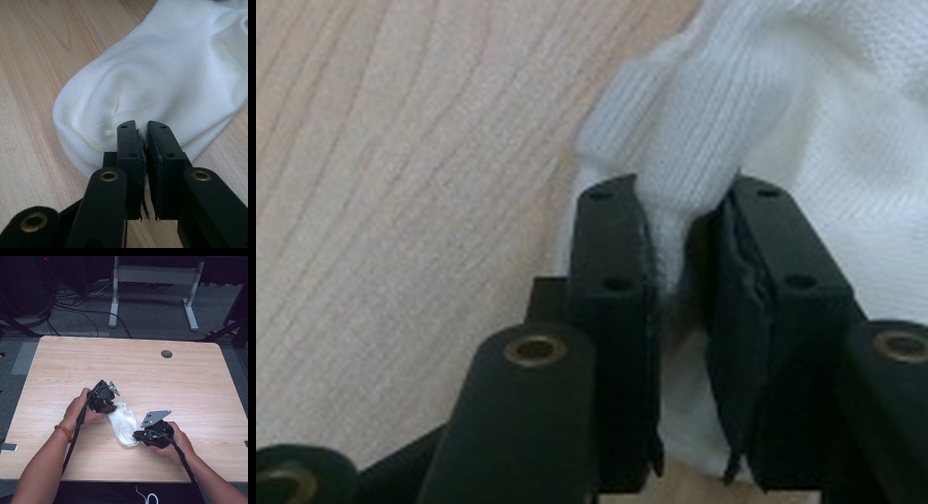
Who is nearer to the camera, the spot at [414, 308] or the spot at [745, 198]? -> The spot at [745, 198].
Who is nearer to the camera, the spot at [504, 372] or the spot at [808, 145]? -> The spot at [504, 372].
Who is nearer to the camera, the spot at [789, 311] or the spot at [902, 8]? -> The spot at [789, 311].
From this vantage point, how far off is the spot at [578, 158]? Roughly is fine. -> 12 cm.
